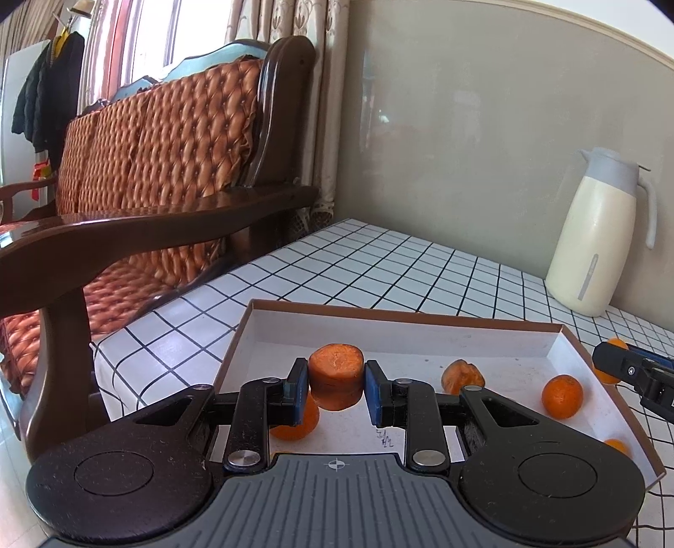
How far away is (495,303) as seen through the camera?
0.415 metres

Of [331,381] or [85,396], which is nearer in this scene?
[331,381]

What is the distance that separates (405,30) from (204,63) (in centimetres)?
50.6

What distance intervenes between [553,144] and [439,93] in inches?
9.78

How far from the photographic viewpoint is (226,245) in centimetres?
59.5

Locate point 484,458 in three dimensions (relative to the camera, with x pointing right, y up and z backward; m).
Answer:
(0.033, -0.037, -0.057)

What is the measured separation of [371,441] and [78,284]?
0.334 m

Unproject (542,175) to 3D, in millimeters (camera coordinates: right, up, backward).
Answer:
(396, 225, -482)

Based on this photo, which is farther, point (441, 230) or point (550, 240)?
point (441, 230)

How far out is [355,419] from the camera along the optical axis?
22.4 cm

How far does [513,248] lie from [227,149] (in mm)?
606

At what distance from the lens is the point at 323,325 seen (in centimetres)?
27.8

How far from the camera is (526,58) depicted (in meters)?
0.398

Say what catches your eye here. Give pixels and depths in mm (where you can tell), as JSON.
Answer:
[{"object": "orange carrot chunk", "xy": [336, 377], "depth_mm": 135}, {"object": "tangerine", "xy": [305, 425]}, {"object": "white shallow box", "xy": [421, 333], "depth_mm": 284}]

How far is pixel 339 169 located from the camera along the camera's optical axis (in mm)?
695

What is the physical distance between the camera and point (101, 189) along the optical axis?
837mm

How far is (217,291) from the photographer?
0.365m

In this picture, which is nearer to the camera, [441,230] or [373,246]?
[373,246]
